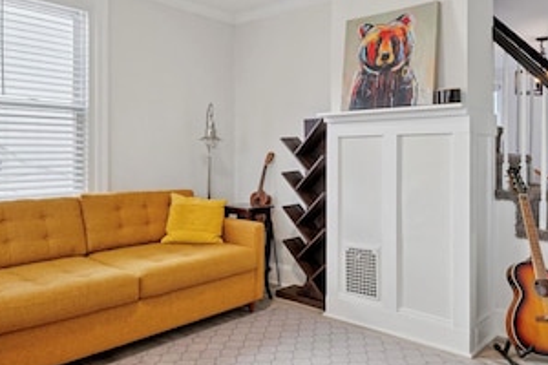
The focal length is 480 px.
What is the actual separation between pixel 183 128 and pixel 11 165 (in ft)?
4.89

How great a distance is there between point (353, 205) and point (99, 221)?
1.77 metres

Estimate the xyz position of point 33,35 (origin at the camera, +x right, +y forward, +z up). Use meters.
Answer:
(-1.70, 3.23, 1.04)

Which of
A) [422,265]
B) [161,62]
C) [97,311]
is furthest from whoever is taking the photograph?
[161,62]

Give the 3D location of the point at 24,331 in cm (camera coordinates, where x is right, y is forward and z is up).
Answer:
(-121, 229, -71)

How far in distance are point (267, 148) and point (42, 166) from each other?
76.7 inches

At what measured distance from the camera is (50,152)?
11.1 ft

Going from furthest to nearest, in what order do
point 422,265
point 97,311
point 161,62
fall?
point 161,62 > point 422,265 > point 97,311

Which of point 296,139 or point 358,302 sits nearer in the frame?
point 358,302

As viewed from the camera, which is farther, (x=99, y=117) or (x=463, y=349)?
(x=99, y=117)

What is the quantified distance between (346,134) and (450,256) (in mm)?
1040

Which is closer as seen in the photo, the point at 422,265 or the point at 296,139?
the point at 422,265

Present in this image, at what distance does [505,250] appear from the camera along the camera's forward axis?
3.14m

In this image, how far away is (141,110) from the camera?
391 centimetres

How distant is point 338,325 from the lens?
3349 mm

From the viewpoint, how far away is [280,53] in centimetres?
433

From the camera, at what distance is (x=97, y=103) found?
11.8 feet

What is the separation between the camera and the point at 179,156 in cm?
423

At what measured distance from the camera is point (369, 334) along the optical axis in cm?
319

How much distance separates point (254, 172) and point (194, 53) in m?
1.24

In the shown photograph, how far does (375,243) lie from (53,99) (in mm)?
2491

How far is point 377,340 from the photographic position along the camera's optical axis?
3102 millimetres

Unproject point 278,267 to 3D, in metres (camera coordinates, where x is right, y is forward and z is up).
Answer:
(0.03, 4.40, -0.76)
